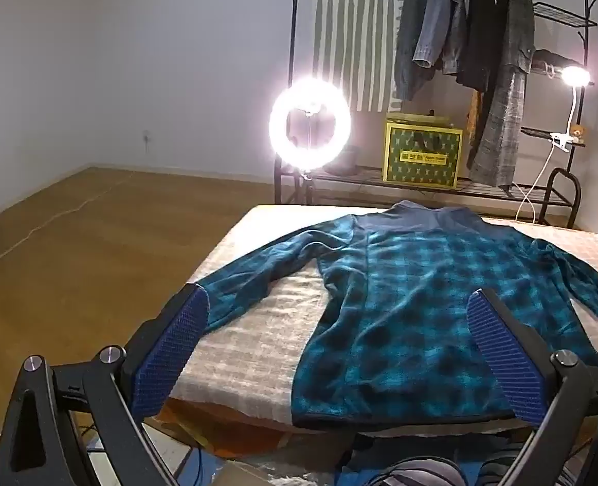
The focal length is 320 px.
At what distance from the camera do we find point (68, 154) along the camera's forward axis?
1.907 metres

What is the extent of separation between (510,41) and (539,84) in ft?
2.149

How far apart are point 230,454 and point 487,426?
0.500m

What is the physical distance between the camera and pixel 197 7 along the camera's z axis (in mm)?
1404

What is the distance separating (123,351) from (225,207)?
5.301 feet

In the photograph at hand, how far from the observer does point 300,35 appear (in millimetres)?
1181

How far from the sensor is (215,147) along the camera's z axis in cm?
181.9

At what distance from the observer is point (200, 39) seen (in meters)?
1.499

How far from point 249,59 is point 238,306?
1.433 metres

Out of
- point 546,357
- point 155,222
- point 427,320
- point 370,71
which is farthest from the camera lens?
point 155,222

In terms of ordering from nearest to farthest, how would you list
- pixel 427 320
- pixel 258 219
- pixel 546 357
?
pixel 546 357, pixel 427 320, pixel 258 219

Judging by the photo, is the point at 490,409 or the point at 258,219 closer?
the point at 490,409

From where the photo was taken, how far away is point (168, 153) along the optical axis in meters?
1.952

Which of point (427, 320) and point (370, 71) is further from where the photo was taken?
point (370, 71)

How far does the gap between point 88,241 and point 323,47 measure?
4.702 ft

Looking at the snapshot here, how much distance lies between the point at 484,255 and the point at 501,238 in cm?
12.1

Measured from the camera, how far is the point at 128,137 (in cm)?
199.3

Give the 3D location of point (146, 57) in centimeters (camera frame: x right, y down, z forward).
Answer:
(-105.8, -117.0, 166.0)

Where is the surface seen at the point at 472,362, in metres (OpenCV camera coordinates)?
(0.244, 0.183, 0.387)

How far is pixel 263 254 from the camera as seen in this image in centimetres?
71.9

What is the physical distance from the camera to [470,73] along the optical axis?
923 millimetres

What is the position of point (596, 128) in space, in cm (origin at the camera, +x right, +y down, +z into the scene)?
(182.9, -64.0, 120.4)

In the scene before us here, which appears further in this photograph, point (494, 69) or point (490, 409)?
point (494, 69)
